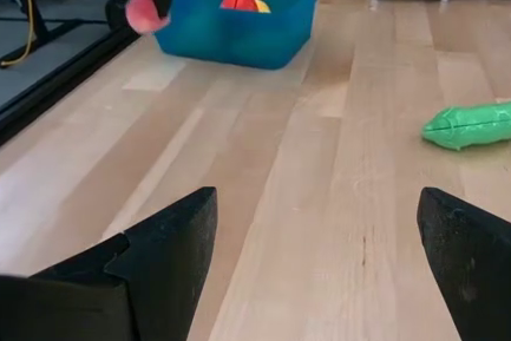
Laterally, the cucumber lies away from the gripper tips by 0.141 m right.
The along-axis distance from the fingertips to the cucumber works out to 0.182 m.
